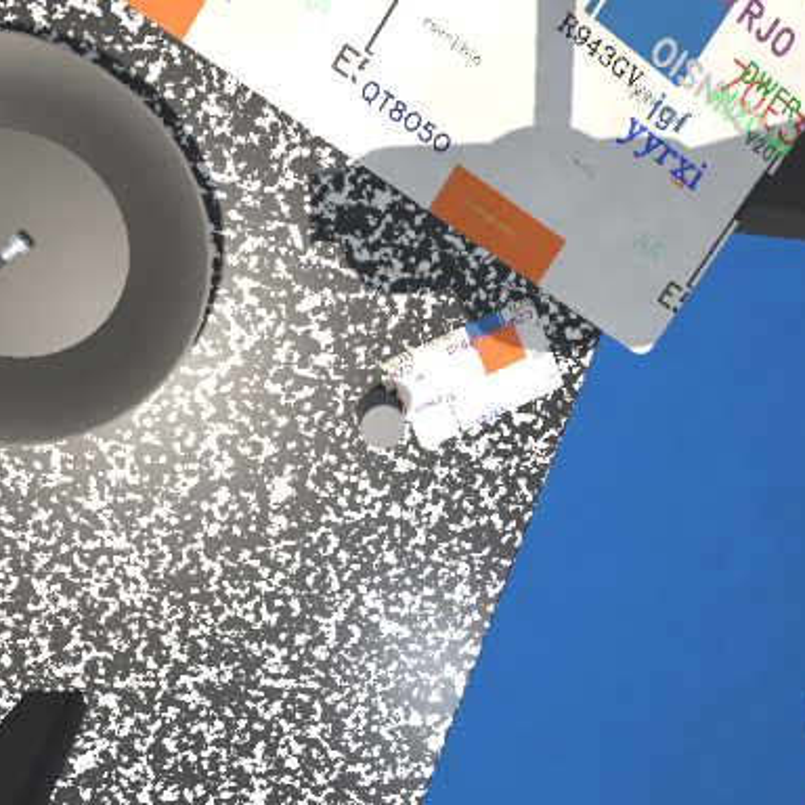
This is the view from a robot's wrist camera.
What's the approach-axis offset to the plate at (82, 219) from the fingertips? No need to be exact.
30 cm

State the distance between the gripper fingertips and the cylinder at (380, 420). No need to be exact.
30 cm

Is the card at (474, 374) less than 76 cm from the gripper's fingertips? Reply YES or NO.
YES

To get my fingers lined up with the bolt at (7, 252), which way and how far do I move sideways? No need to be exact.
21 cm left

How far from the tips of my gripper is point (200, 179)? No need to be exact.
34 cm

